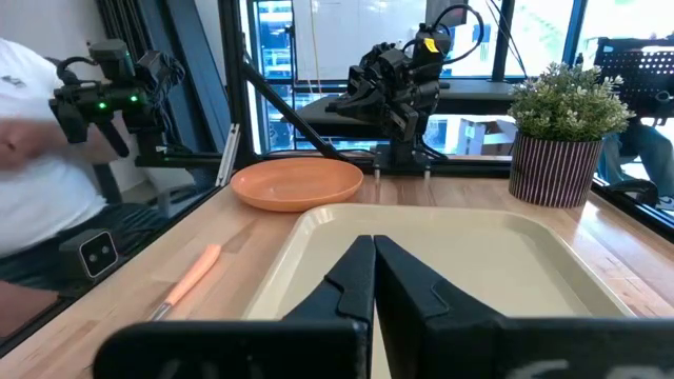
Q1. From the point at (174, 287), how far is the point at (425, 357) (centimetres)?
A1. 39.9

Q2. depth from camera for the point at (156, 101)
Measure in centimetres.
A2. 72.3

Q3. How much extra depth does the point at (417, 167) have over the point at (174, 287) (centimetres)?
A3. 34.6

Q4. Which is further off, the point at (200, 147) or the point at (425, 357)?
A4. point at (200, 147)

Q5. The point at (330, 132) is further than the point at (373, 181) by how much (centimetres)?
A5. 35.4

